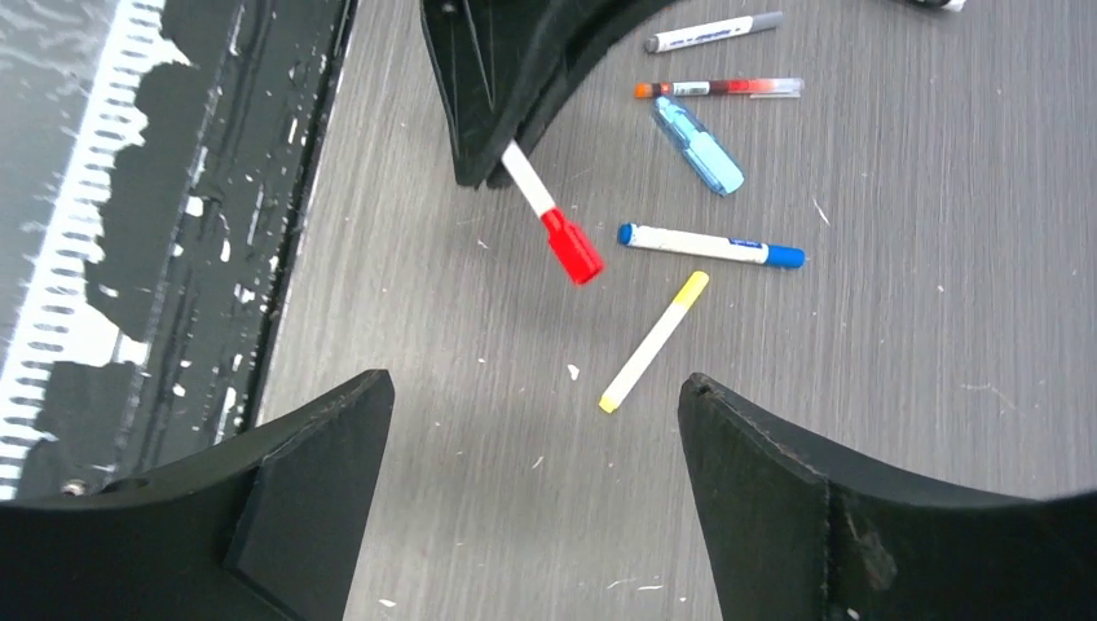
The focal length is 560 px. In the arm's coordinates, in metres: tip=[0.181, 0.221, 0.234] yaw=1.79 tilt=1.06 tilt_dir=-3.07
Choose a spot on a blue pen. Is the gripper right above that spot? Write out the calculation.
Blue pen: at (718, 168)
Spot straight below the gripper: (450, 400)
Error right in the image ≈ 0.189 m
Error up in the image ≈ 0.169 m
Image right, in the arm's axes = (cos(yaw), sin(yaw)) = (cos(1.79), sin(1.79)) = (-0.217, 0.976)
Image up, in the arm's axes = (-sin(yaw), cos(yaw)) = (-0.976, -0.217)
Move = error right × image right + error up × image up = 0.189 × (-0.217, 0.976) + 0.169 × (-0.976, -0.217) = (-0.206, 0.148) m
Goal = tip + move = (0.181, 0.221) + (-0.206, 0.148) = (-0.025, 0.369) m
Distance to move = √((-0.206)² + 0.148²) = 0.254 m
Lined up (within 0.02 m)? 0.254 ≥ 0.02, so no
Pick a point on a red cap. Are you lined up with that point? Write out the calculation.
Red cap: at (577, 255)
Spot straight below the gripper: (450, 400)
Error right in the image ≈ 0.034 m
Error up in the image ≈ 0.055 m
Image right, in the arm's axes = (cos(yaw), sin(yaw)) = (cos(1.79), sin(1.79)) = (-0.217, 0.976)
Image up, in the arm's axes = (-sin(yaw), cos(yaw)) = (-0.976, -0.217)
Move = error right × image right + error up × image up = 0.034 × (-0.217, 0.976) + 0.055 × (-0.976, -0.217) = (-0.061, 0.021) m
Goal = tip + move = (0.181, 0.221) + (-0.061, 0.021) = (0.120, 0.242) m
Distance to move = √((-0.061)² + 0.021²) = 0.065 m
Lined up (within 0.02 m)? 0.065 ≥ 0.02, so no
